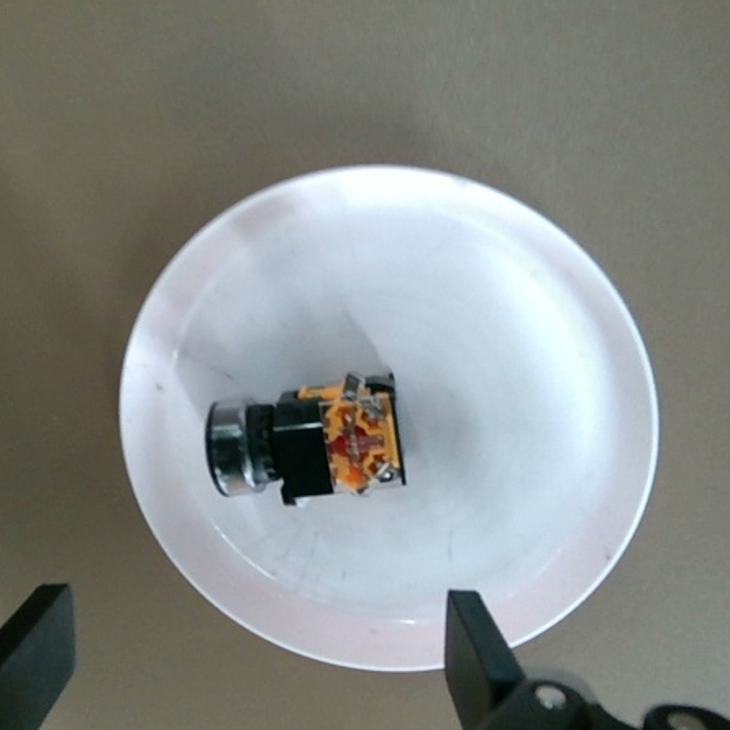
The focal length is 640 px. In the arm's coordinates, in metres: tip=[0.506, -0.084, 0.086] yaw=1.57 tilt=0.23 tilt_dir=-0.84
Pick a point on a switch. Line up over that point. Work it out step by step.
Switch: at (307, 440)
Where the gripper would land: (302, 505)
Offset right in the image ≈ 0.002 m
Offset up in the image ≈ 0.023 m
Image right, in the arm's axes = (cos(yaw), sin(yaw)) = (cos(1.57), sin(1.57)) = (0.001, 1.000)
Image up, in the arm's axes = (-sin(yaw), cos(yaw)) = (-1.000, 0.001)
Move = offset right · image right + offset up · image up = 0.002 · (0.001, 1.000) + 0.023 · (-1.000, 0.001) = (-0.023, 0.002) m
New position = tip + move = (0.506, -0.084) + (-0.023, 0.002) = (0.483, -0.082) m
Length of the move = √((-0.023)² + 0.002²) = 0.023 m
Lined up before the move (within 0.02 m)? 0.023 ≥ 0.02, so no
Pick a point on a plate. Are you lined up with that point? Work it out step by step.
Plate: at (519, 307)
Where the gripper would land: (302, 505)
Offset right in the image ≈ 0.070 m
Offset up in the image ≈ 0.065 m
Image right, in the arm's axes = (cos(yaw), sin(yaw)) = (cos(1.57), sin(1.57)) = (0.001, 1.000)
Image up, in the arm's axes = (-sin(yaw), cos(yaw)) = (-1.000, 0.001)
Move = offset right · image right + offset up · image up = 0.070 · (0.001, 1.000) + 0.065 · (-1.000, 0.001) = (-0.065, 0.070) m
New position = tip + move = (0.506, -0.084) + (-0.065, 0.070) = (0.441, -0.014) m
Length of the move = √((-0.065)² + 0.070²) = 0.096 m
Lined up (within 0.02 m)? 0.096 ≥ 0.02, so no
